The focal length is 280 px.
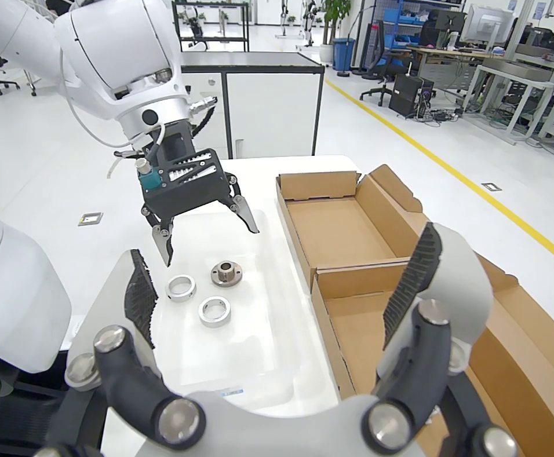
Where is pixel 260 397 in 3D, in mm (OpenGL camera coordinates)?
(-24, -217, -355)

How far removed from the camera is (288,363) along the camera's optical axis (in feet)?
1.282

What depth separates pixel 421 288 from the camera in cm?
8.3

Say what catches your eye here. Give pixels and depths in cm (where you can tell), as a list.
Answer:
- hub (227,274): 49.0 cm
- rings (179,289)

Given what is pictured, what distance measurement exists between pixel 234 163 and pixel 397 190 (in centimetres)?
48.8

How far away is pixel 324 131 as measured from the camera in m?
3.090

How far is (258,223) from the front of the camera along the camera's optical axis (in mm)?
635

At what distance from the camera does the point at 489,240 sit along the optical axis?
1684mm

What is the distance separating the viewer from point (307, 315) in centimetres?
45.2

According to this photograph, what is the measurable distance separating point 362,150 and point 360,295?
2.480 m

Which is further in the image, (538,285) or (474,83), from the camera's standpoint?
(474,83)

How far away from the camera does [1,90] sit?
3619 millimetres

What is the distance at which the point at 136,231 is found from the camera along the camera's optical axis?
1.586 meters

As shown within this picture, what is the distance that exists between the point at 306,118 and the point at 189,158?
100.3 centimetres

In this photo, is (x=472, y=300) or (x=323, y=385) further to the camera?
(x=323, y=385)

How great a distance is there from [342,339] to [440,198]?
202.4 centimetres

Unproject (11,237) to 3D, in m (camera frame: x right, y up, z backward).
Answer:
(-0.377, -0.012, -0.394)

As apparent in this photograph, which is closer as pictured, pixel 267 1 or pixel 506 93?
pixel 506 93
